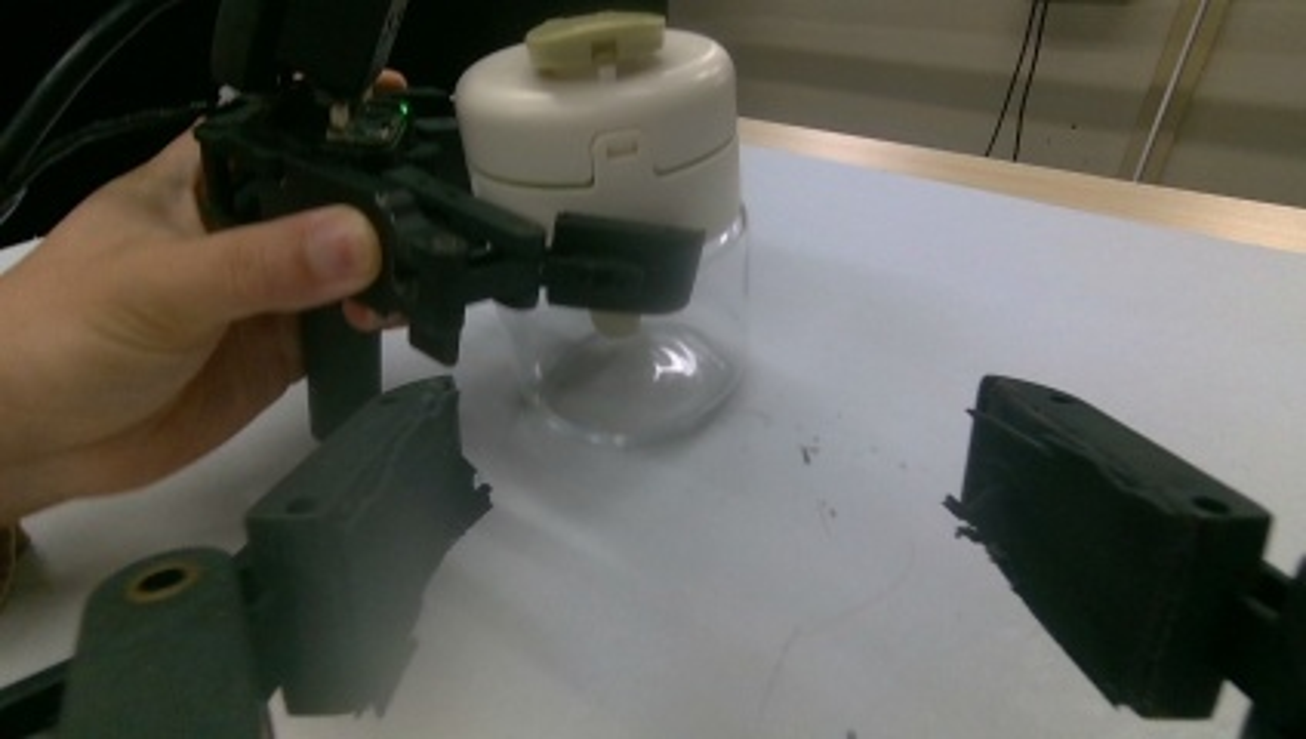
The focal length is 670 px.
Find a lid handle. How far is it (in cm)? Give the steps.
Pixel: (596, 41)
Opposite edges: (531, 50), (659, 32)
Size in pixels = √((659 - 531)² + (50 - 32)²) = 129 px
Physical size ≈ 3.1 cm
Distance = focal length × physical size / size in pixels = 670 × 3.1 / 129 = 16.1 cm
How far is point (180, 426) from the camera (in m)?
0.18
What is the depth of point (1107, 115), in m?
1.19
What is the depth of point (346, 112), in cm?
16.5
